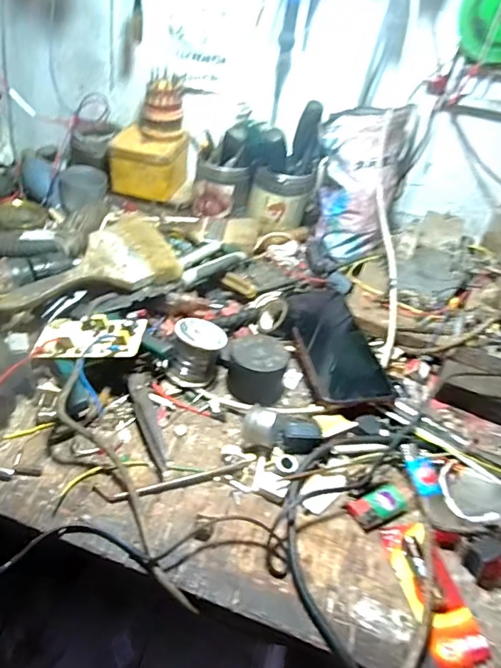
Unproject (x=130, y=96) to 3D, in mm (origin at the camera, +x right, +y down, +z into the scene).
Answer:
(-184, -356, 731)

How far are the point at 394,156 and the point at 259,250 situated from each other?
0.660ft

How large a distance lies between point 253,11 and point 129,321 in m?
0.43

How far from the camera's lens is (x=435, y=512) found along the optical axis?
44.4 centimetres

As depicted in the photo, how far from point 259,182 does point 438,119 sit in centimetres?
23.2

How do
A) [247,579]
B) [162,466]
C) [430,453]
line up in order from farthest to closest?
[430,453]
[162,466]
[247,579]

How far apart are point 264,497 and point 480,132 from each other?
55.8 centimetres

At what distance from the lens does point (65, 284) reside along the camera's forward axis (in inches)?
20.34

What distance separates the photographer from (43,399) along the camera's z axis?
0.46 metres

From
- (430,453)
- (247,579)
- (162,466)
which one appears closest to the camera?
(247,579)

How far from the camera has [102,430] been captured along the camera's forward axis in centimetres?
45.3

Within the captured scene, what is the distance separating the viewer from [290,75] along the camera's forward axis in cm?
67.2

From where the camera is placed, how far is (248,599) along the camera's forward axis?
0.37 meters

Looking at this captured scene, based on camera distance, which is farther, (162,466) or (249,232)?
(249,232)

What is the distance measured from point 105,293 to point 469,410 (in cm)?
40.9

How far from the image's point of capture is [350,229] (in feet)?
2.19

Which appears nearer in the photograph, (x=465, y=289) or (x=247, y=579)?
(x=247, y=579)

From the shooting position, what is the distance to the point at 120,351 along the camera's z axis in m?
0.46

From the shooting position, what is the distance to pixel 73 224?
24.22 inches

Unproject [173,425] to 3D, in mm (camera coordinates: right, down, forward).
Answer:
(-78, 89, 474)

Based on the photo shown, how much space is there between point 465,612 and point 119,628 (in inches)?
37.12

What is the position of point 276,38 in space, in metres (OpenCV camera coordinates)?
(0.026, -0.358, 0.616)

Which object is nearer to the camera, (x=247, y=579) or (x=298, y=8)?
(x=247, y=579)
